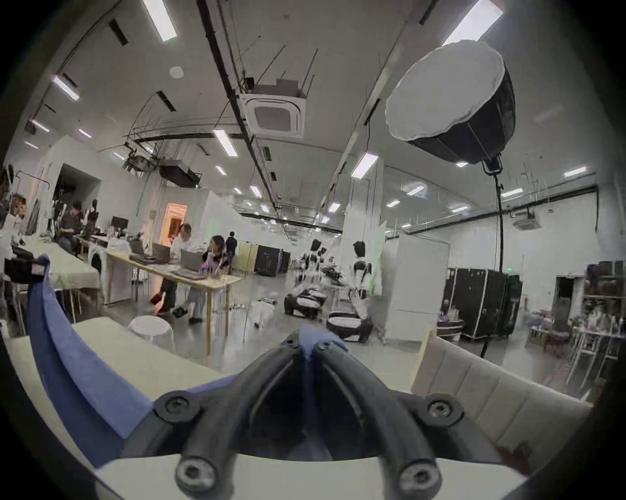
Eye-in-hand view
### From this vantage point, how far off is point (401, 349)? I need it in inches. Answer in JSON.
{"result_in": 93.2}

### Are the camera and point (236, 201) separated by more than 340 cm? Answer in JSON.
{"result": true}

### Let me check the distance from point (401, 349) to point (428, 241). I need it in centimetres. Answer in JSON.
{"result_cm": 177.8}

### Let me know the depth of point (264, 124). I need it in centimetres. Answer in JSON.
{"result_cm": 265.0}

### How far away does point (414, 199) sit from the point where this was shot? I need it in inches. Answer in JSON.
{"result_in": 265.2}

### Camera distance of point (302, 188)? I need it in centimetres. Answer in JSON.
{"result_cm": 840.2}

